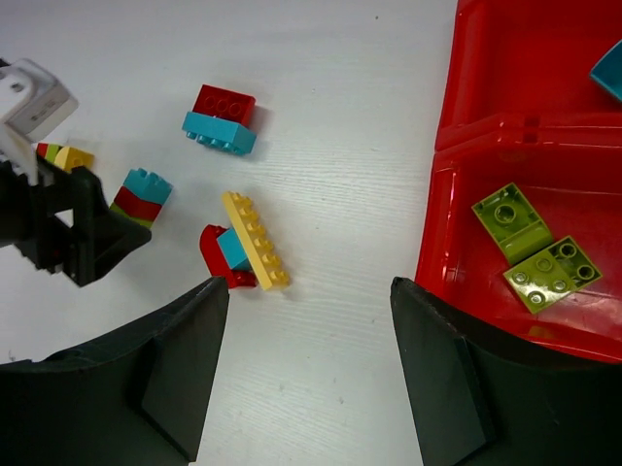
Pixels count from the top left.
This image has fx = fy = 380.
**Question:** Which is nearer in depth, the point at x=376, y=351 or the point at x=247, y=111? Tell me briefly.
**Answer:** The closer one is the point at x=376, y=351.

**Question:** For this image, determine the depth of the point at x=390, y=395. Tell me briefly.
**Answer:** About 11.4 inches.

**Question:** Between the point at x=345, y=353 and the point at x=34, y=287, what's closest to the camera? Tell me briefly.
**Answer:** The nearer one is the point at x=345, y=353.

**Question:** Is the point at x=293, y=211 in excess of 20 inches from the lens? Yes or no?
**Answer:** no

